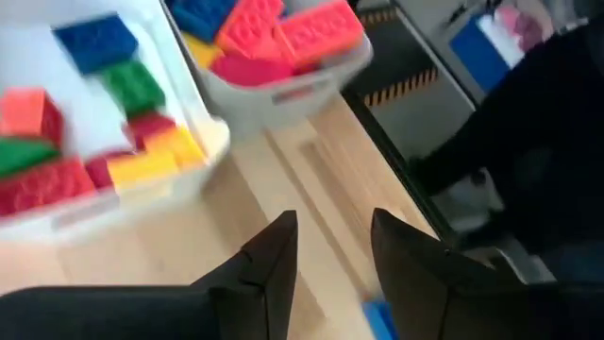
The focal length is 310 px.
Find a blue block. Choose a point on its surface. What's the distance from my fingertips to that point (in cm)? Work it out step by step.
Where the fingertips would meet: pixel (333, 226), depth ≈ 11.0 cm
Blue block: pixel (99, 42), depth ≈ 23.2 cm
Ahead = object depth - fingertip depth = 23.2 - 11.0 = 12.2 cm
Right of the fingertips ≈ -16.8 cm
Down from the fingertips ≈ -12.0 cm
Distance = √(ahead² + right² + down²) = √(12.2² + (-16.8)² + (-12.0)²) = 24.0 cm
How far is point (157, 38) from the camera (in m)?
0.24
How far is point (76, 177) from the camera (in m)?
0.19
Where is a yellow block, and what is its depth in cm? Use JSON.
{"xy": [206, 52], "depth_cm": 25.0}
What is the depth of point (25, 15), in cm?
23.6
